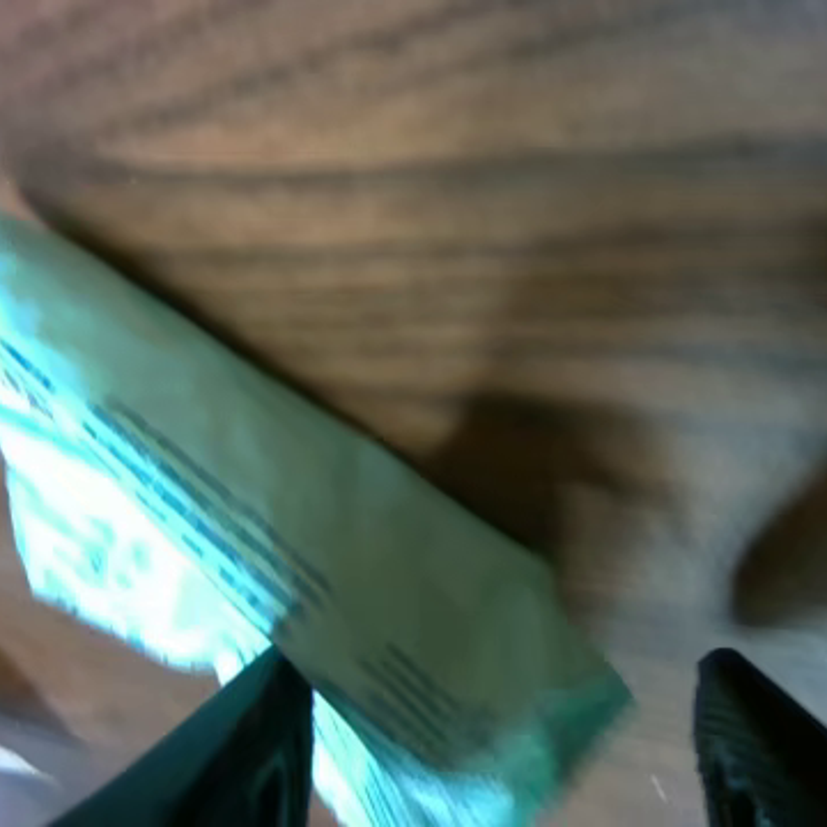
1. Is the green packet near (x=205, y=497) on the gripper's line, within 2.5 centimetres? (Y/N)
N.
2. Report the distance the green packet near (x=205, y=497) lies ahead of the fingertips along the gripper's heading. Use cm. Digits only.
1.2
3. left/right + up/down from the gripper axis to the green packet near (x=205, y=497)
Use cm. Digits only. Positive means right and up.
(-4.2, 2.0)
